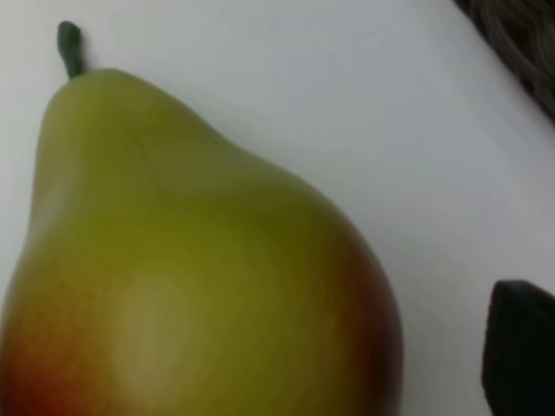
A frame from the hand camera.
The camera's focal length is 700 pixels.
(1) Please give the horizontal and the vertical move that line up the jaws with the pear. [mm]
Solution: Go 5 mm left and 21 mm up.
